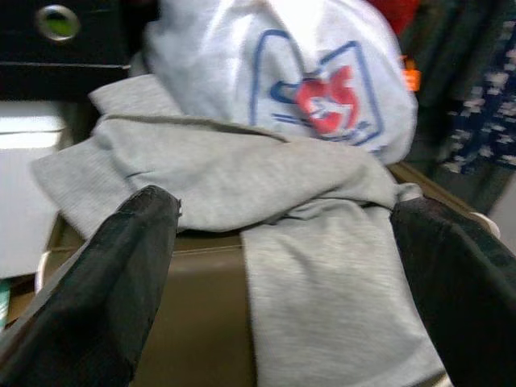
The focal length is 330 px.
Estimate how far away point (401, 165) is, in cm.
40.8
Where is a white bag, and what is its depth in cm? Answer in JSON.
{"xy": [298, 72], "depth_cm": 30.0}
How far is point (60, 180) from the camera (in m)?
0.20
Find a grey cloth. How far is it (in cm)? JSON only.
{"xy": [266, 178], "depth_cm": 23.5}
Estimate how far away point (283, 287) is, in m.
0.22
